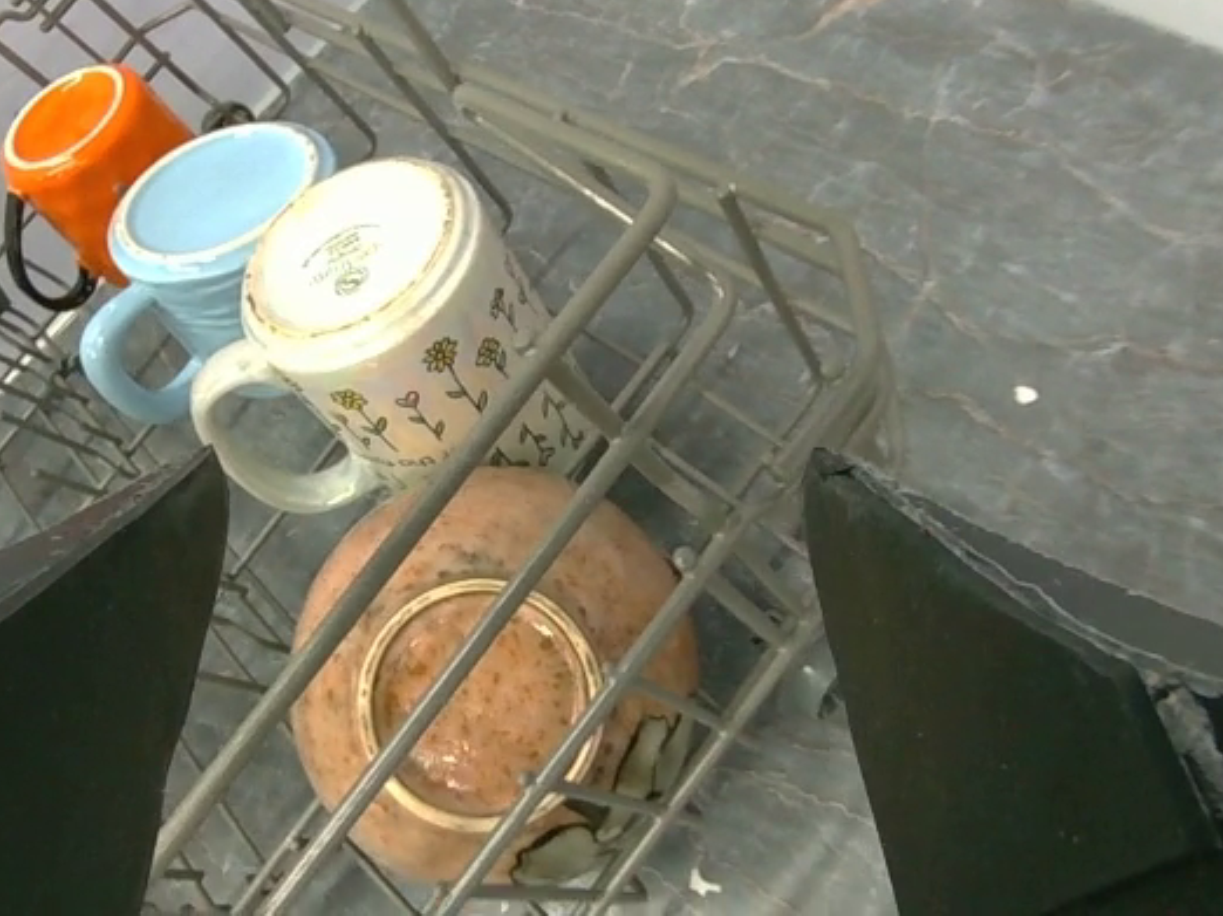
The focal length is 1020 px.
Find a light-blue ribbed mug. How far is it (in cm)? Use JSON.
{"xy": [202, 202], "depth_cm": 42.2}
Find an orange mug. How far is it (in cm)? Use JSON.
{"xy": [97, 130], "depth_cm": 48.2}
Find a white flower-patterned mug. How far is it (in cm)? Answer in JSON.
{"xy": [394, 317], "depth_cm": 29.9}
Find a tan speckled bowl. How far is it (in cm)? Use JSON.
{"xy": [518, 703], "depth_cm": 26.7}
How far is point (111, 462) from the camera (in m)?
0.55
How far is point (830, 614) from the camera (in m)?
0.14
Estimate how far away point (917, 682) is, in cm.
10.7
